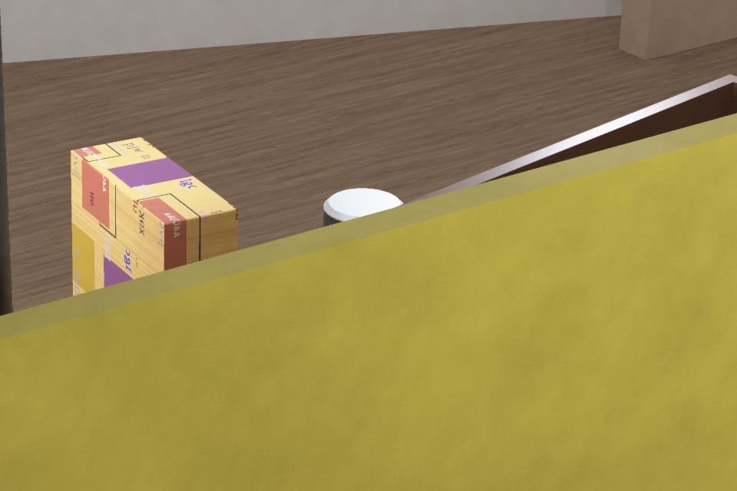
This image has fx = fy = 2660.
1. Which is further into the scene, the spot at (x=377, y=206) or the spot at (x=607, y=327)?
The spot at (x=377, y=206)
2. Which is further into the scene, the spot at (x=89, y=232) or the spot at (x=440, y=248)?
The spot at (x=89, y=232)
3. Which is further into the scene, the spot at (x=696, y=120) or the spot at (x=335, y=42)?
The spot at (x=335, y=42)
